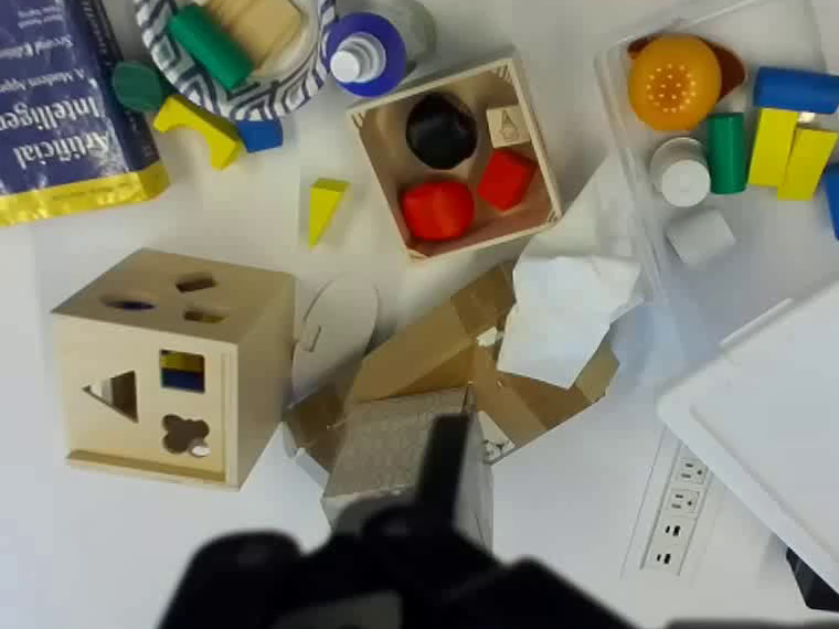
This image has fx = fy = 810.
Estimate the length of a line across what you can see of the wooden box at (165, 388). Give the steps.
True span: about 19.1 cm
Edges: (152, 475), (185, 256)
Span in pixels = sqrt((185 - 152)^2 + (475 - 256)^2) = 221 px
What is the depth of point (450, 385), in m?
0.699
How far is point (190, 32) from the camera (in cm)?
58.3
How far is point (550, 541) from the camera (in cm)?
87.1
